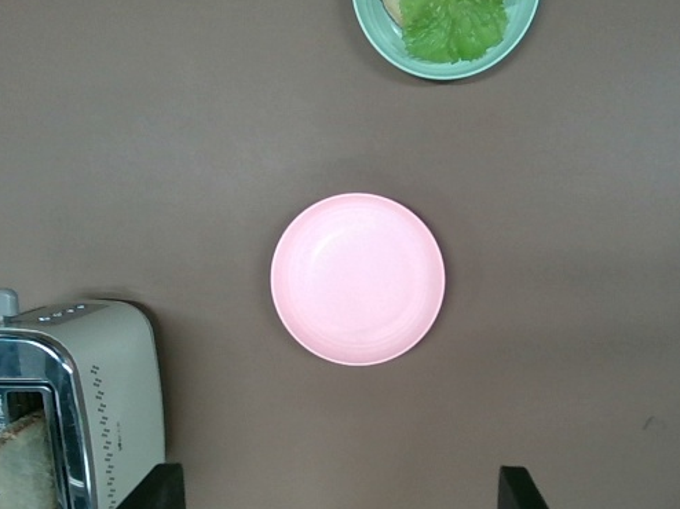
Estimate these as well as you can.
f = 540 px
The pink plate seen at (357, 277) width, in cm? 19.8 cm
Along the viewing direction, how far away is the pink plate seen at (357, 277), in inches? 24.8 in
